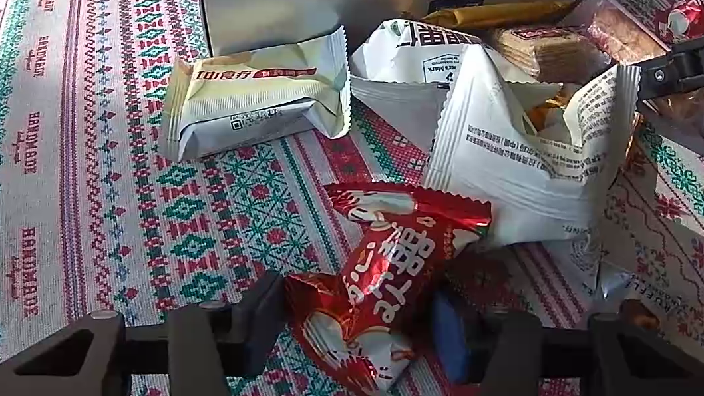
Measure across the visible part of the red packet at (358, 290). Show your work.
Real span ≈ 5.8 cm
Opposite edges: (316, 363), (418, 188)
Span in the image = √((418 - 316)² + (363 - 188)²) = 203 px
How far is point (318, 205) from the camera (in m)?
0.18
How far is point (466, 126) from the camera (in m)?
0.15
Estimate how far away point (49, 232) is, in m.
0.17
